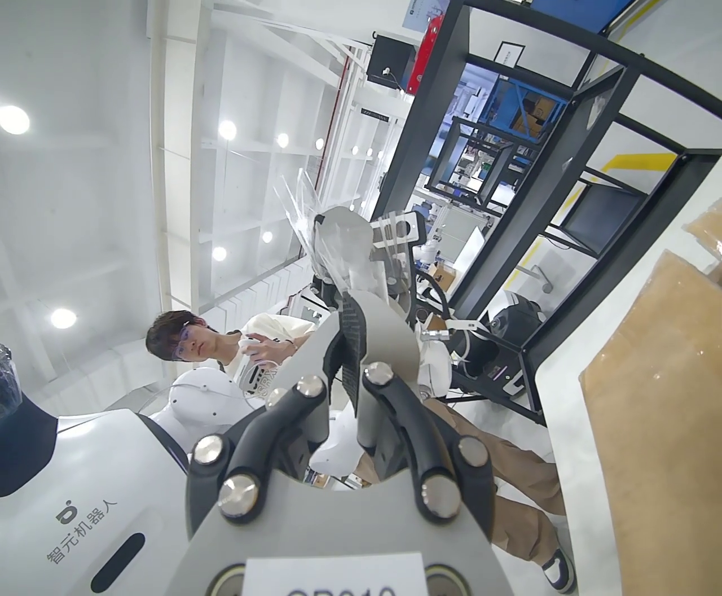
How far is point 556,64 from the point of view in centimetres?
251.5

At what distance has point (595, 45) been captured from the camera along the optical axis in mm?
407

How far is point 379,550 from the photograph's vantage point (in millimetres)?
53

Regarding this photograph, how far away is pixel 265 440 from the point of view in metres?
0.074

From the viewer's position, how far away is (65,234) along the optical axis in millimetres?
2678

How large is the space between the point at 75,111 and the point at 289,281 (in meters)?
3.741

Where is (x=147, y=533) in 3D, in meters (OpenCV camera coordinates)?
(-0.244, 0.271, 0.304)

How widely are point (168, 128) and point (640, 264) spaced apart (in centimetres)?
443.7

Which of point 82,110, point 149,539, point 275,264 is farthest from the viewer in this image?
point 275,264

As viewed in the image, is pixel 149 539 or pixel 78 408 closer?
pixel 149 539

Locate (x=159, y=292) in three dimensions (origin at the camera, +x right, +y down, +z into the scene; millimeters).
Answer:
(-2965, -119, 4096)

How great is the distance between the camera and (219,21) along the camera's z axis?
10.516 ft

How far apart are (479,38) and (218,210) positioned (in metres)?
4.269

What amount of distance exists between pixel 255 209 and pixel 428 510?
5.854 m

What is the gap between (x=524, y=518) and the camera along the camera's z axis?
0.779 meters

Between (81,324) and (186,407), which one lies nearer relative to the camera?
(186,407)

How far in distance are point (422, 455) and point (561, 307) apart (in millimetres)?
1118

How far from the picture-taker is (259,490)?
0.060 m

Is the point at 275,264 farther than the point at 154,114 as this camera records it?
Yes

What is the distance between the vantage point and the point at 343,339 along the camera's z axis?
122 millimetres

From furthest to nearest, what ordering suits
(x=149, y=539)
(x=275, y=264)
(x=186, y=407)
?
(x=275, y=264), (x=186, y=407), (x=149, y=539)

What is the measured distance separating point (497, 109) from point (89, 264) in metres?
4.627

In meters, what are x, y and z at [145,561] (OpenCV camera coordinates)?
(-0.239, 0.295, 0.288)
